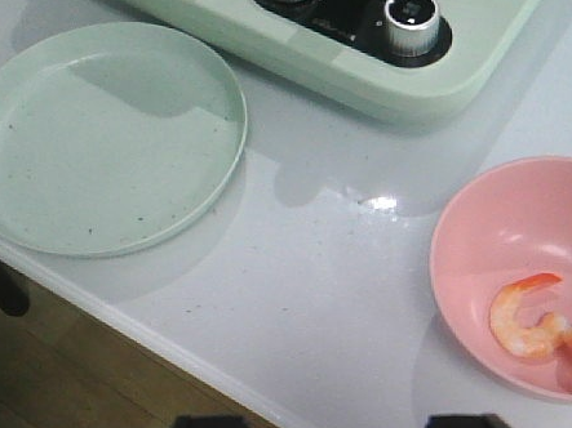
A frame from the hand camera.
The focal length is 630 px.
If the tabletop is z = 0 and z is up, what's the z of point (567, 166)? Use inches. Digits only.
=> 2
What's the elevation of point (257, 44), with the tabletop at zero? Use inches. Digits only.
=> 2
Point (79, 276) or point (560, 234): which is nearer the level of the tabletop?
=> point (79, 276)
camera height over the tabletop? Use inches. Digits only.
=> 13
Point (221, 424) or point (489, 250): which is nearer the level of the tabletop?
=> point (489, 250)
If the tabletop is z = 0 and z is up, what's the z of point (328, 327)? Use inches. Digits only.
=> 0
